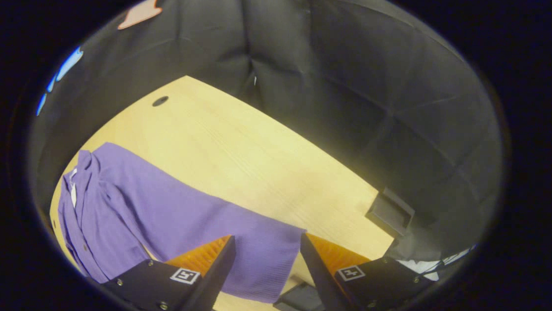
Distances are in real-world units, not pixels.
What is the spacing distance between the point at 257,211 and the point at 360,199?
14.4 cm

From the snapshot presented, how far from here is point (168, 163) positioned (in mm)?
223

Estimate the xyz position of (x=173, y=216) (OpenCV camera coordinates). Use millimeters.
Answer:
(-137, 90, 165)

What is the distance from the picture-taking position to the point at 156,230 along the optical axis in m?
0.15

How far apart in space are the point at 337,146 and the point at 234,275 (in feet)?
1.79

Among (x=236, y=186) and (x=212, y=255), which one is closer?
(x=212, y=255)

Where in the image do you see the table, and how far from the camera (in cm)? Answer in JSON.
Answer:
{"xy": [256, 150], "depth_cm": 24.7}

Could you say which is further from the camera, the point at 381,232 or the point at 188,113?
the point at 188,113

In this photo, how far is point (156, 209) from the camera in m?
0.17

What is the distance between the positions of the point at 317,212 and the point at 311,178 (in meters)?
0.06

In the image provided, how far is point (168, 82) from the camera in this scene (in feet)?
1.43

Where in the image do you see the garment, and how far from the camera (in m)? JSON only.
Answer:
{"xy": [172, 215], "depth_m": 0.166}

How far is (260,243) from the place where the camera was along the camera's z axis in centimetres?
15.4

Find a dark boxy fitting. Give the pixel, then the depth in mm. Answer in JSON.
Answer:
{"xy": [390, 212], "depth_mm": 159}

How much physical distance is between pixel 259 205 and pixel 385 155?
1.480 ft

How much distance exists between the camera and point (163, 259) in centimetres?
11.9

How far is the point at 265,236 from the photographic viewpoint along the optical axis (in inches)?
6.30

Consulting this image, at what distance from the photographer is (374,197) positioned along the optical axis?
195 millimetres

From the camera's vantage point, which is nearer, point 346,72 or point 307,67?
point 346,72

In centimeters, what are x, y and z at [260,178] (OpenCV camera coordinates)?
(-2.2, 3.6, 21.6)
